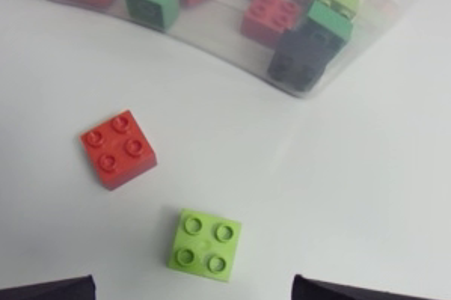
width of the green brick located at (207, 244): 3.1 centimetres
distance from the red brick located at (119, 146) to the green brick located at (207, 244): 6.9 centimetres
